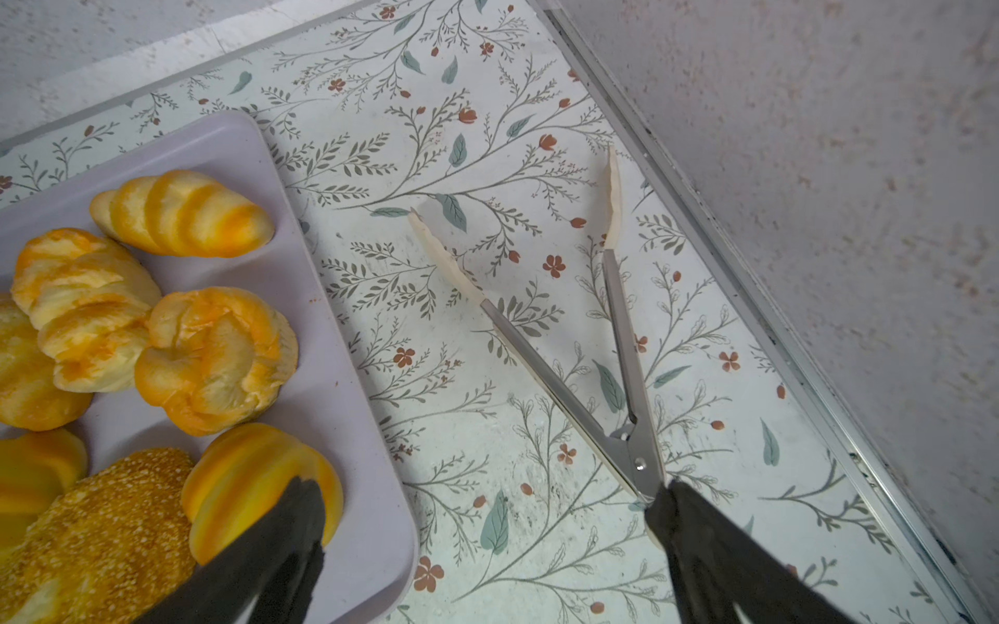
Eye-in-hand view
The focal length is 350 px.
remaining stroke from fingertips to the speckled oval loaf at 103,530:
5.6cm.
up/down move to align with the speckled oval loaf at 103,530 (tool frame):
Down: 9.8cm.
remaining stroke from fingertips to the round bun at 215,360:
10.7cm.
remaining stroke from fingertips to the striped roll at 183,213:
19.0cm.
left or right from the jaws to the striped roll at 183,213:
Left.
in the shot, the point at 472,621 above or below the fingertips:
Below.
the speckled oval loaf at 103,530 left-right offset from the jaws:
Left: 20.9cm.
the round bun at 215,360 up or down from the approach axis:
Down.
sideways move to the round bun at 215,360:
Left: 16.0cm.
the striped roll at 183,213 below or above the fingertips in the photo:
Above.
